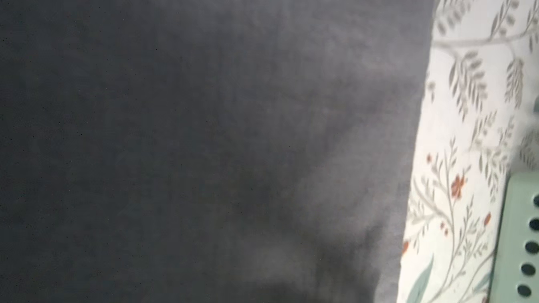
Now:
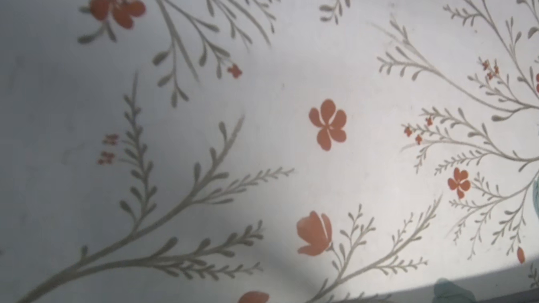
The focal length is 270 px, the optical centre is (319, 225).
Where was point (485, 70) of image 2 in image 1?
out of view
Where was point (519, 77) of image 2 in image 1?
out of view
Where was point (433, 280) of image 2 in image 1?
out of view
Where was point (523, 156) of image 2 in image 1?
out of view
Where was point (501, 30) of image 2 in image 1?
out of view
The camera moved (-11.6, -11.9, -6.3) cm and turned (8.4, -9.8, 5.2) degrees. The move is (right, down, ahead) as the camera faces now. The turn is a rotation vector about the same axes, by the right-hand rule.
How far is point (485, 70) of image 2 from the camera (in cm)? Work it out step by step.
Same point in image 1: out of view, so can't triangulate
Depth ≈ 13.7 cm
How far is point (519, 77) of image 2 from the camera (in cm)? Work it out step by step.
Same point in image 1: out of view, so can't triangulate
Depth ≈ 14.8 cm
